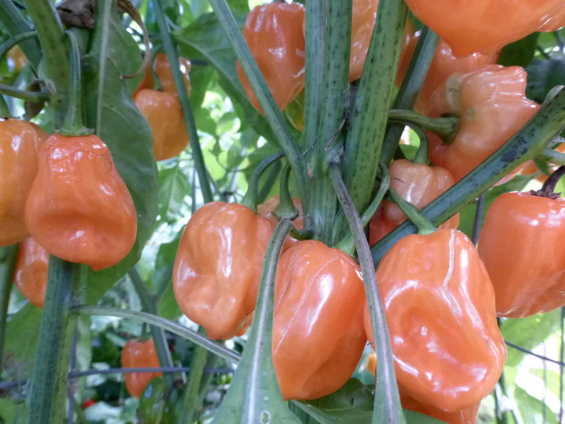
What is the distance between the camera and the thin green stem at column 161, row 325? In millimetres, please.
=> 226 mm.
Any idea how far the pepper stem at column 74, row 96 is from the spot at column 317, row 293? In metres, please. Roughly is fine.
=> 0.10 m.
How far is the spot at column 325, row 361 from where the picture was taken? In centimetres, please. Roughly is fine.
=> 20 cm.
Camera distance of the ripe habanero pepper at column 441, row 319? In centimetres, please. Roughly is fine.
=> 19 cm.
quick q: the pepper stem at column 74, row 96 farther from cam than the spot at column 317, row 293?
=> Yes.
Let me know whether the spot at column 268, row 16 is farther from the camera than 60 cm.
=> No.
